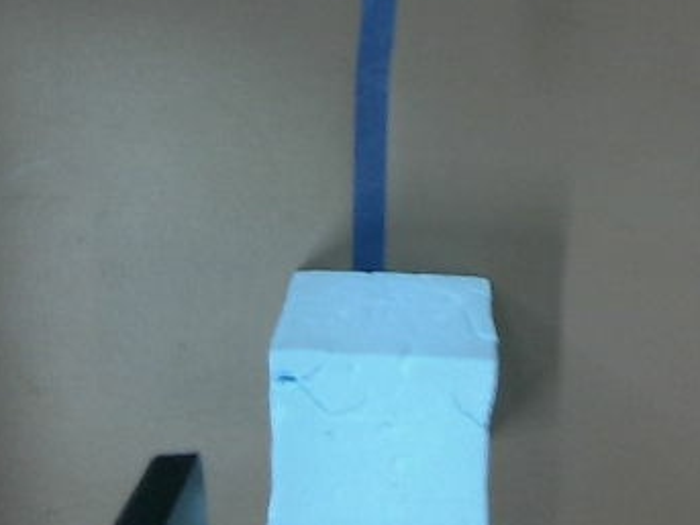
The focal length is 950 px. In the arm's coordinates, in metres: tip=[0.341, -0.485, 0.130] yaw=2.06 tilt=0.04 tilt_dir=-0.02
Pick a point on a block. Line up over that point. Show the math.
Block: pixel (382, 360)
Going straight down, the gripper lands at: (465, 252)
Error right in the picture ≈ -0.022 m
Error up in the picture ≈ -0.012 m
Picture right, in the arm's axes = (cos(yaw), sin(yaw)) = (cos(2.06), sin(2.06)) = (-0.470, 0.883)
Picture up, in the arm's axes = (-sin(yaw), cos(yaw)) = (-0.883, -0.470)
Move = error right × picture right + error up × picture up = -0.022 × (-0.470, 0.883) + (-0.012) × (-0.883, -0.470) = (0.021, -0.014) m
Goal = tip + move = (0.341, -0.485) + (0.021, -0.014) = (0.362, -0.499) m
Length of the move = √(0.021² + (-0.014)²) = 0.025 m
Lined up before the move (within 0.02 m)? 0.025 ≥ 0.02, so no
